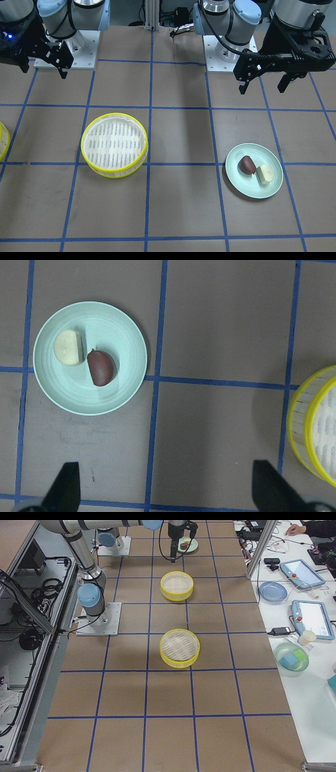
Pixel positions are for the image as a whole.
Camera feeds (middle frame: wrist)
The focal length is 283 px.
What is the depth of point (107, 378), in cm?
48.3
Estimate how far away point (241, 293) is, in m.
0.522
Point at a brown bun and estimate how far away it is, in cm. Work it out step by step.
Position in the image: (102, 368)
Endpoints: (97, 349), (106, 384)
Size in the image = sqrt((106 - 97)^2 + (384 - 349)^2) = 36 px
Real size ≈ 6.2 cm
Distance from the camera = focal length * real size / size in the image = 283 * 6.2 / 36 = 48.7 cm
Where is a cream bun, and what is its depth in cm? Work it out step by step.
Position in the image: (69, 347)
Endpoints: (68, 329), (68, 365)
Size in the image = 365 - 329 = 36 px
Real size ≈ 6.2 cm
Distance from the camera = focal length * real size / size in the image = 283 * 6.2 / 36 = 48.7 cm
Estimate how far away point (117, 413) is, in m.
0.526
